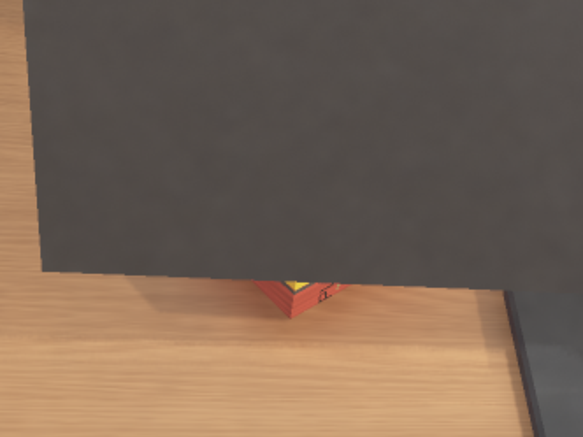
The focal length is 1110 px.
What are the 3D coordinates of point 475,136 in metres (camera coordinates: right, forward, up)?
(0.061, 0.367, 0.028)

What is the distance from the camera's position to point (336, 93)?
0.35 m

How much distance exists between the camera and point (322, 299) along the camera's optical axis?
505mm

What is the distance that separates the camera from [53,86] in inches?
13.80

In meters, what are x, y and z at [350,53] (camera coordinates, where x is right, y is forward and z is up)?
(0.018, 0.343, 0.051)

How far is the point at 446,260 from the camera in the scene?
0.41m

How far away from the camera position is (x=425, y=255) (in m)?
0.41

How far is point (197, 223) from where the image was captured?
0.39 m

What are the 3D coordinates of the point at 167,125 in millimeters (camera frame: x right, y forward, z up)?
(-39, 362, 30)

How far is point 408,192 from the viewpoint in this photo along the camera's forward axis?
0.39m

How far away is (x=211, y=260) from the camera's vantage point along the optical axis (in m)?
0.41

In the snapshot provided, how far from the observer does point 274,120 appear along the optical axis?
36.1cm
